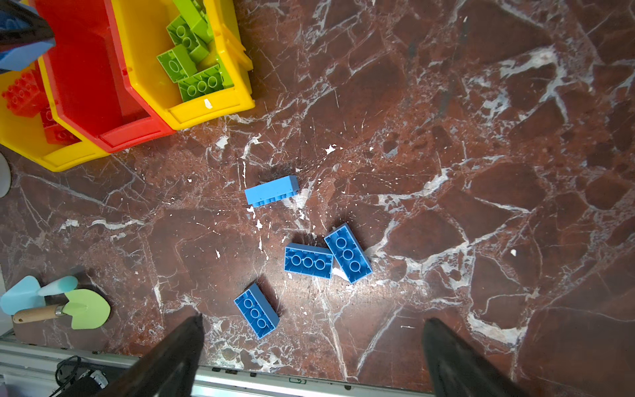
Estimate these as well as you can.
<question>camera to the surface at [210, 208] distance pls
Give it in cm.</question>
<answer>33.9</answer>
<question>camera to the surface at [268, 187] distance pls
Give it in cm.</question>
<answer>28.2</answer>
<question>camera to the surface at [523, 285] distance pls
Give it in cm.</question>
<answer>26.0</answer>
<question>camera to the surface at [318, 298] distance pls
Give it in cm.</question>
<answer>31.7</answer>
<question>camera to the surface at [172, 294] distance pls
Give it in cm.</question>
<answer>37.3</answer>
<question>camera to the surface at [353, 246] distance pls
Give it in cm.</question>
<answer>28.5</answer>
